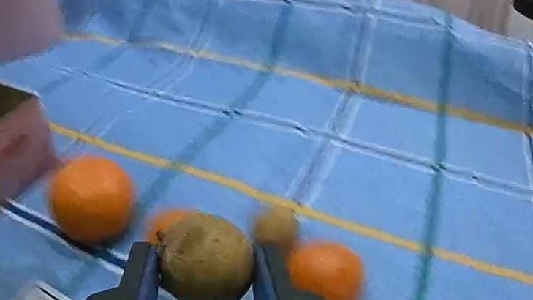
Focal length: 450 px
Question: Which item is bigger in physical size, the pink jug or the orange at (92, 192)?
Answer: The pink jug

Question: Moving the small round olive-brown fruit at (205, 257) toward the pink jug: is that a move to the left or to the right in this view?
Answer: Left

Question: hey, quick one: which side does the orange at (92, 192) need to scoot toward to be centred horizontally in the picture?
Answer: Right

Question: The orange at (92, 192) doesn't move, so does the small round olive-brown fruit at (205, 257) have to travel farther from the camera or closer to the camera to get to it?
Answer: Farther

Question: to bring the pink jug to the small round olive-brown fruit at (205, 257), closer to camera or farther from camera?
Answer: Closer

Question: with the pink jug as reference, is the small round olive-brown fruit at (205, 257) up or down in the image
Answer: Down

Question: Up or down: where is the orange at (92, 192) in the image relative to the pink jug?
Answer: Down

